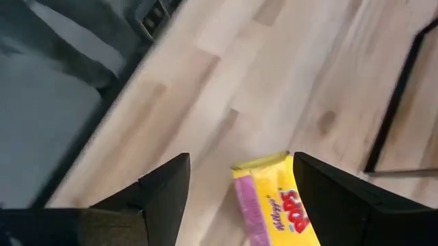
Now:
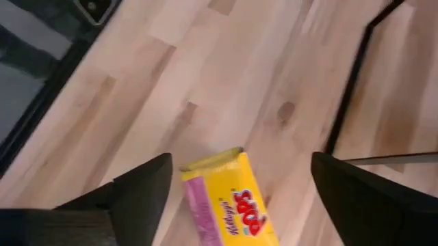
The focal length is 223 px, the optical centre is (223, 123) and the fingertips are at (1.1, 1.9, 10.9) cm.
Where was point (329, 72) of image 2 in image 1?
[373, 82]
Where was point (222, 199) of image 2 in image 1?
[270, 197]
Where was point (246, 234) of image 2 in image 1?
[292, 230]
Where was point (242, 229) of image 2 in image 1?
[288, 226]
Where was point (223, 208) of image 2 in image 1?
[271, 204]
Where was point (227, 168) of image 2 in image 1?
[275, 169]
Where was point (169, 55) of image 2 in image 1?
[214, 65]
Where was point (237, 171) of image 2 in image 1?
[284, 172]
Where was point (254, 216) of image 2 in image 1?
[299, 215]
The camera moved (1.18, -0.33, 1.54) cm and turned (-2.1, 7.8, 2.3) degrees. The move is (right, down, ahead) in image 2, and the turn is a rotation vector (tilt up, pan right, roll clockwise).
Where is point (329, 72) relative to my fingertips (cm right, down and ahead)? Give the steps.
Same point in image 1: (373, 82)
Lens distortion: small
Corrected for the turn = (373, 82) rotated by (2.1, -7.8, -2.3) degrees = (332, 72)
Parallax in x = 332 - 329 = 3 px, too small to triangulate
Depth by eye ~ 28.3 cm
Right of the camera ~ 13.6 cm
Down from the camera ~ -6.5 cm
From the fingertips = (right, down, depth) - fingertips = (13.6, -6.5, 28.3) - (1.1, 1.9, 10.9) = (12.5, -8.4, 17.4) cm
Between the fingers? no
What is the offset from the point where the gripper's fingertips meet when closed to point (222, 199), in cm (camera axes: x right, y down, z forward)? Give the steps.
Same point in image 1: (270, 197)
Lens distortion: small
Corrected for the turn = (270, 197) rotated by (2.1, -7.8, -2.3) degrees = (241, 185)
Parallax in x = 241 - 222 = 19 px
Pixels from centre = 241 - 223 = 18 px
Depth = (focal length * move right - pixels from centre * move ahead) / parallax = (223 * 1.18 - 18 * 1.54) / 19 = (263.14 - 27.72) / 19 = 235.42 / 19 = 12.4 cm
Right of the camera = (x - centre x) * depth / focal length = (222 - 223) * 12.4 / 223 = -0.1 cm
Down from the camera = (y - centre y) * depth / focal length = (199 - 123) * 12.4 / 223 = 4.2 cm
From the fingertips = (right, down, depth) - fingertips = (-0.1, 4.2, 12.4) - (1.1, 1.9, 10.9) = (-1.2, 2.3, 1.5) cm
Between the fingers? no
